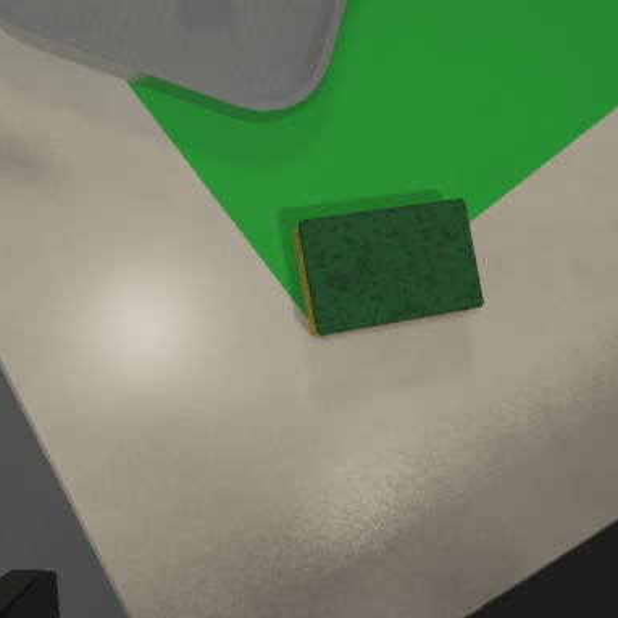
> what's the forward distance to the sponge at pixel (386, 267) from the fingertips along the gripper's axis
approximately 29.7 centimeters
> How far ahead along the tool axis is the spot at (10, 333) from the TCP?
approximately 26.5 centimeters
> Tell me the sideways offset of the spot at (265, 244) relative to the end effector.
left by 6.6 centimeters
